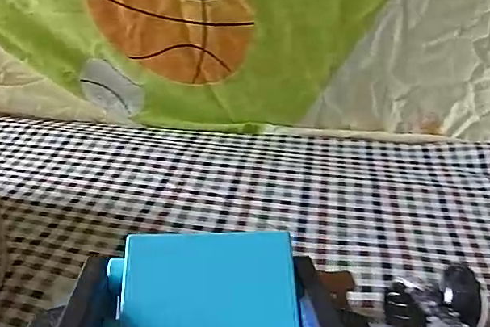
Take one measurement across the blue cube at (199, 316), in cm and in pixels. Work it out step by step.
True span ≈ 3.7 cm
Edges: (117, 318), (298, 315)
Span in pixels = √((298 - 117)² + (318 - 315)²) = 181 px
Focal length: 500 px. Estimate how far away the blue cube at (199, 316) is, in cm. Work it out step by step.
Distance from the camera = focal length × true span / span in pixels = 500 × 3.7 / 181 = 10.2 cm
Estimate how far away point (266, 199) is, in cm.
37.0
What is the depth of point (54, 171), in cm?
41.2
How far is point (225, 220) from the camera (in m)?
0.343
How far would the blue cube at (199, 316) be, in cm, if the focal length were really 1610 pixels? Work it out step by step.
Distance from the camera = focal length × true span / span in pixels = 1610 × 3.7 / 181 = 32.9 cm
